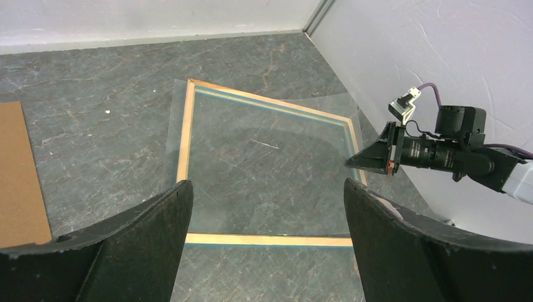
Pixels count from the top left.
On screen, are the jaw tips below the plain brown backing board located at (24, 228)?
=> No.
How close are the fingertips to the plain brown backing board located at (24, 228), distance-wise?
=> The separation between the fingertips and the plain brown backing board measures 39.7 centimetres.
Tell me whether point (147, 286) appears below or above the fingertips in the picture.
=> In the picture, point (147, 286) is below the fingertips.
